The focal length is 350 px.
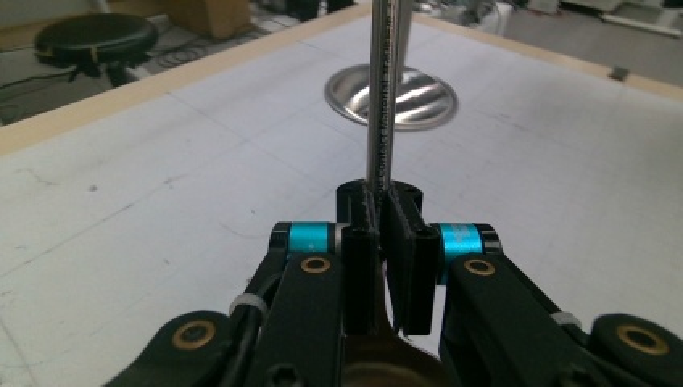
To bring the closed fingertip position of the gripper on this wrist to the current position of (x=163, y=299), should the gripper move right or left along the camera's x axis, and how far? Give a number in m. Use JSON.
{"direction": "left", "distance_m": 0.115}

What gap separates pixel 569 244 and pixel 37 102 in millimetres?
2050

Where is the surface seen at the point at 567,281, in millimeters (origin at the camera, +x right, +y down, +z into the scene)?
(148, 57, 227)

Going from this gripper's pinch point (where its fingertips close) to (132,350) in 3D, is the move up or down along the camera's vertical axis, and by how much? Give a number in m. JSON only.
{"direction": "down", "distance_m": 0.075}

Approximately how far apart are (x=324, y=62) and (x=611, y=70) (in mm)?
433

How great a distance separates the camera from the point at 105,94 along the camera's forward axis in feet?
1.267

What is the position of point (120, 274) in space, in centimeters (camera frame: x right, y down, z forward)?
(-13.7, 5.0, 21.5)

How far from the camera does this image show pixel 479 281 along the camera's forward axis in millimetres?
66

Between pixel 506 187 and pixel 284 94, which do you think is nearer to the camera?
pixel 506 187

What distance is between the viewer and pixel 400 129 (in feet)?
1.113

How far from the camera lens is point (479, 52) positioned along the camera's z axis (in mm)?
497

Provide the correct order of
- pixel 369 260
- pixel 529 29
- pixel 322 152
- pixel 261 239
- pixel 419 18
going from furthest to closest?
pixel 529 29
pixel 419 18
pixel 322 152
pixel 261 239
pixel 369 260

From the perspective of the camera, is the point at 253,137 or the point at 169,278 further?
the point at 253,137

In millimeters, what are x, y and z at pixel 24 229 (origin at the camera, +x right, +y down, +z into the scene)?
(-216, 25, 236)

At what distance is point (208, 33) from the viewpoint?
82.33 inches

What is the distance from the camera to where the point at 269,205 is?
26.3 centimetres

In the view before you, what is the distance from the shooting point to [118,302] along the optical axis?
0.202m

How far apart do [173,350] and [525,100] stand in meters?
0.443

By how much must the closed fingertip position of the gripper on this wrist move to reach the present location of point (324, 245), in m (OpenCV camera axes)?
(-0.013, 0.004, -0.036)

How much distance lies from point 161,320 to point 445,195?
21.4 cm

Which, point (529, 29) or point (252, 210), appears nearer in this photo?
point (252, 210)

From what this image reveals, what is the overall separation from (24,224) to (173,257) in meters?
0.111

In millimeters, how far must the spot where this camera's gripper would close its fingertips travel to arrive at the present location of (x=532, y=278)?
169

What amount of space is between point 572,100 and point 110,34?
3.769 feet

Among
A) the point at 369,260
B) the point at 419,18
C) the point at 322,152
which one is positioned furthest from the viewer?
the point at 419,18

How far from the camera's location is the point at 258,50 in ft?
1.672

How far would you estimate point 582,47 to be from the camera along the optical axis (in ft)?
7.548
